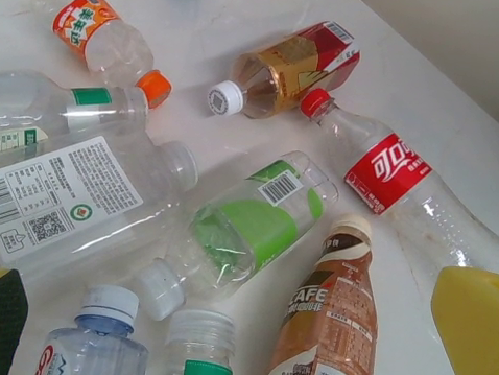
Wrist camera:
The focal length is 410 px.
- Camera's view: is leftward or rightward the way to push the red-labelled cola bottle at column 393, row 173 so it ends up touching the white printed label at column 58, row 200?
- leftward
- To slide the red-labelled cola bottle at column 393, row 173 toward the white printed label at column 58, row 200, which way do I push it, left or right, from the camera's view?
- left
